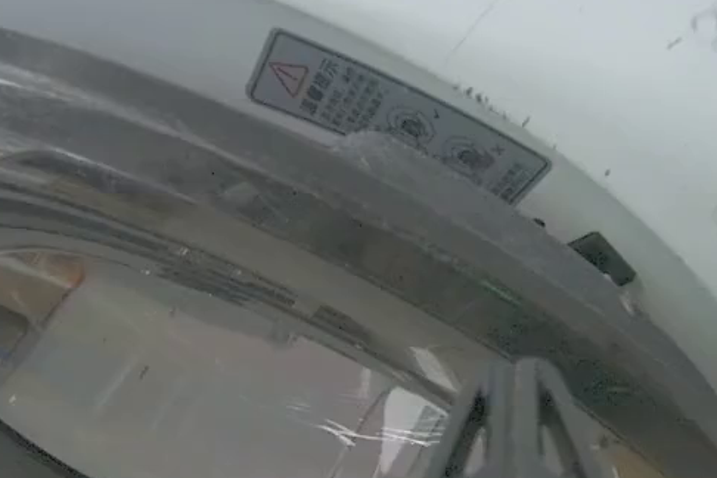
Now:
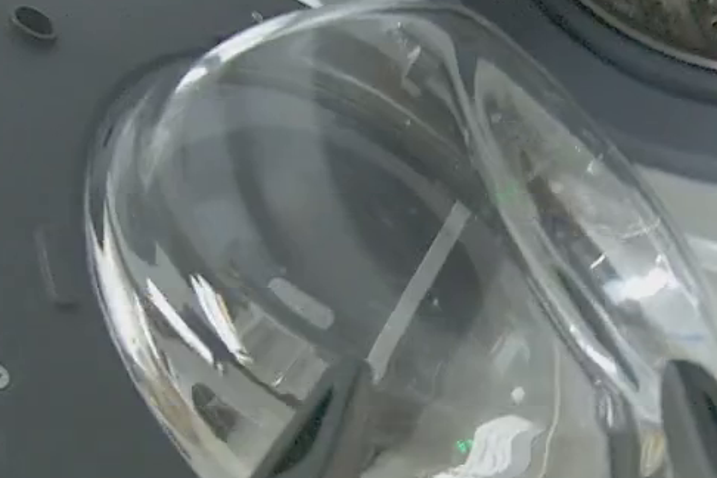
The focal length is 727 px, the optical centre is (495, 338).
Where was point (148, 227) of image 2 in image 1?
out of view
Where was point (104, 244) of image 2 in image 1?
out of view
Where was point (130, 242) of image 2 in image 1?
out of view
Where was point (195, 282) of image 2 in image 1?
out of view
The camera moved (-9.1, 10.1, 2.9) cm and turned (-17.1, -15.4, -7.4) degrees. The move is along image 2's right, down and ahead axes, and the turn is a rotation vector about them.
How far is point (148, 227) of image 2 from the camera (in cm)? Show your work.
In image 1: out of view, so can't triangulate
Estimated depth ≈ 19.3 cm
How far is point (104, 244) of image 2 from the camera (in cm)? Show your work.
In image 1: out of view, so can't triangulate
Estimated depth ≈ 19.1 cm
